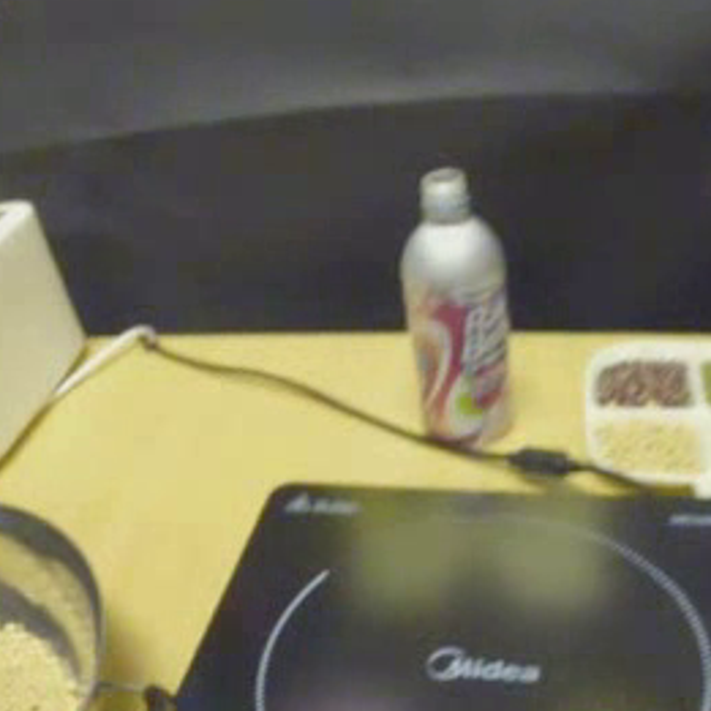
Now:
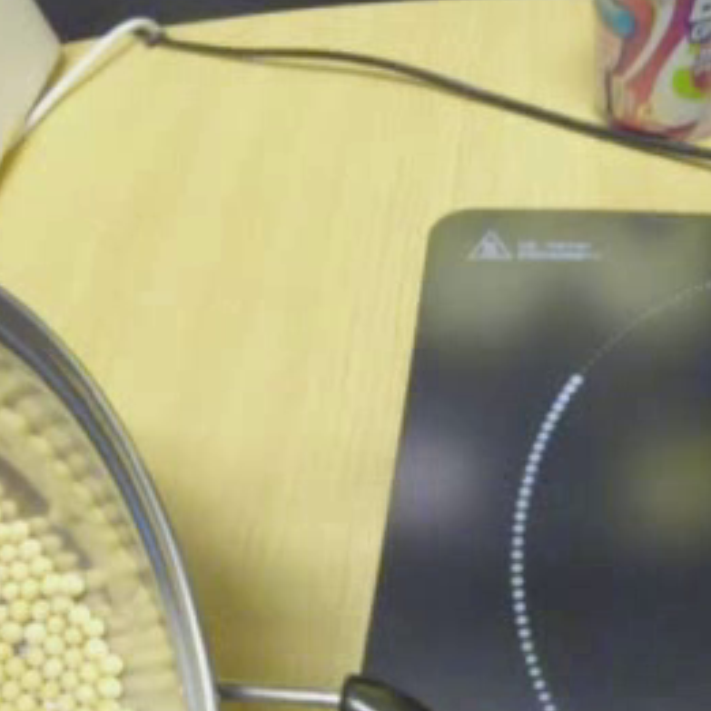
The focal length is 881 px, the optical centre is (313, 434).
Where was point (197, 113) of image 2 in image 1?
[166, 408]
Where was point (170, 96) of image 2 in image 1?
[151, 393]
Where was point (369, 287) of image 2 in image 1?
[241, 528]
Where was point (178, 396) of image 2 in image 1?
[111, 580]
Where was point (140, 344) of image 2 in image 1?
[94, 548]
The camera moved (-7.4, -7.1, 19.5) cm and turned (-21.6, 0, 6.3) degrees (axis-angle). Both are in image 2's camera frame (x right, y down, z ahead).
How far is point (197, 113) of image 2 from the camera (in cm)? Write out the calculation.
Same point in image 1: (166, 408)
Lens distortion: too large to triangulate
Estimated depth ≈ 46.2 cm
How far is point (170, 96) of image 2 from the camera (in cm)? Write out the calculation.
Same point in image 1: (151, 393)
Lens distortion: too large to triangulate
Estimated depth ≈ 47.8 cm
